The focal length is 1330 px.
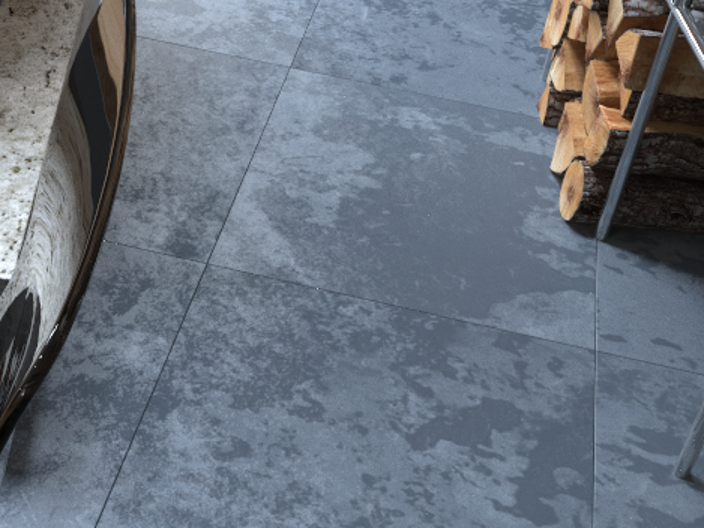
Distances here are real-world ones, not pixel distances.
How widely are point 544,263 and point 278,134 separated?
1.77 ft

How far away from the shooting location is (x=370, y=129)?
8.15 feet

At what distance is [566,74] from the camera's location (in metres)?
2.50

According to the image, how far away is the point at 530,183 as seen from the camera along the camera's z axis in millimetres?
2415

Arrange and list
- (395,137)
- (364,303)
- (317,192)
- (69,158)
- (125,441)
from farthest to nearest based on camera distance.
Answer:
(395,137) → (317,192) → (364,303) → (125,441) → (69,158)

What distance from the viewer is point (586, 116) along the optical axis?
2358 mm

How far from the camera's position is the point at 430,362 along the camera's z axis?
195 centimetres

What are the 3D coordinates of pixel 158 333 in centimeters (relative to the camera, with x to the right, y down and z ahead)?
(-28, 10, 190)

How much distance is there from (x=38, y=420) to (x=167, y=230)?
1.63 feet

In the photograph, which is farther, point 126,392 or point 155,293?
point 155,293

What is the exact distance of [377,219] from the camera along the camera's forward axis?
2.24 meters

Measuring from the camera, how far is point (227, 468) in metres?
1.70

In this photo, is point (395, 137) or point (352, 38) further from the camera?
point (352, 38)

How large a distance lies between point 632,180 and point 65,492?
1147mm

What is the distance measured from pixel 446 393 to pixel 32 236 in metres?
0.99

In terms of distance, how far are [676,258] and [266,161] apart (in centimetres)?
71

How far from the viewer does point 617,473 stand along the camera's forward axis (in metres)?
1.83

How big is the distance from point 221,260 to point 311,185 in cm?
29

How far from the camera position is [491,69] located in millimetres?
2764

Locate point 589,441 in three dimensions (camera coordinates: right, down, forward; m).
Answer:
(0.32, 0.25, 1.87)

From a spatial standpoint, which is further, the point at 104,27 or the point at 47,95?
the point at 47,95

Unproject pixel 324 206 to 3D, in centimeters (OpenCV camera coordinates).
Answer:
(-5, -10, 225)

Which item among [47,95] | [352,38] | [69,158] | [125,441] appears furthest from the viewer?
[352,38]
